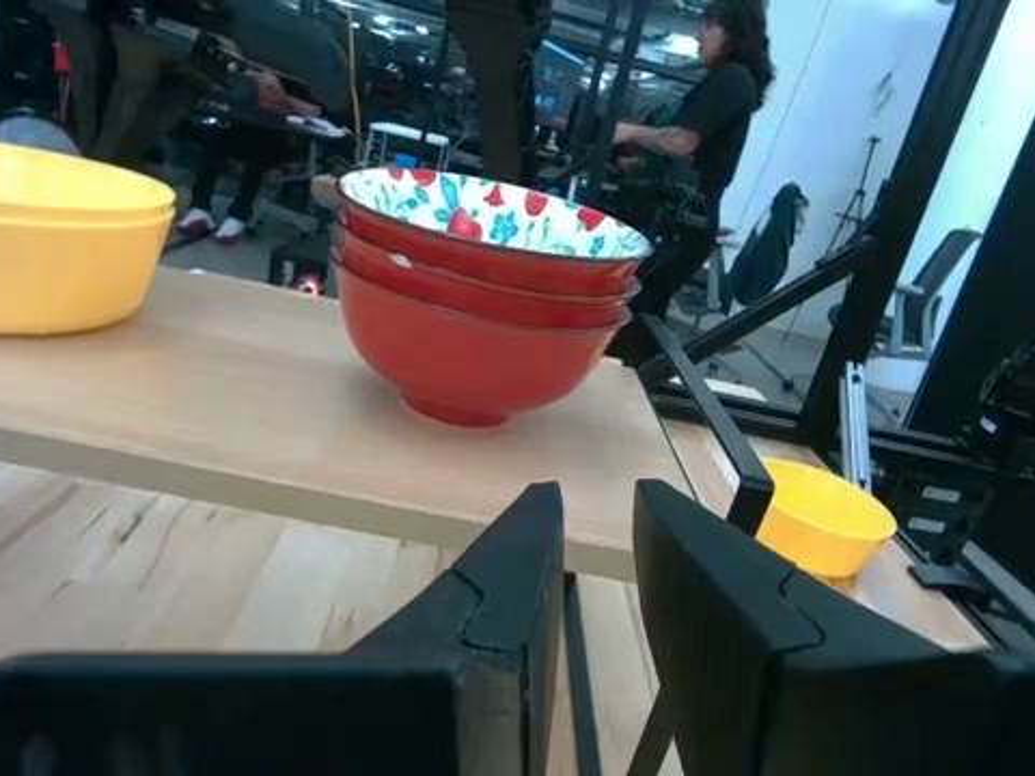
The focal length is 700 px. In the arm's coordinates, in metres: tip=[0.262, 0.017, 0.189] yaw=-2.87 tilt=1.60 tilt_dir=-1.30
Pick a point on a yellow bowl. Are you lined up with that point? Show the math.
Yellow bowl: pixel (3, 227)
Going straight down, the gripper lands: below the picture
Error right in the picture ≈ -0.200 m
Error up in the picture ≈ 0.149 m
Picture right, in the arm's axes = (cos(yaw), sin(yaw)) = (cos(-2.87), sin(-2.87)) = (-0.963, -0.268)
Picture up, in the arm's axes = (-sin(yaw), cos(yaw)) = (0.268, -0.963)
Move = error right × picture right + error up × picture up = -0.200 × (-0.963, -0.268) + 0.149 × (0.268, -0.963) = (0.233, -0.090) m
Goal = tip + move = (0.262, 0.017) + (0.233, -0.090) = (0.495, -0.073) m
Distance to move = √(0.233² + (-0.090)²) = 0.250 m
Lined up (within 0.02 m)? 0.250 ≥ 0.02, so no
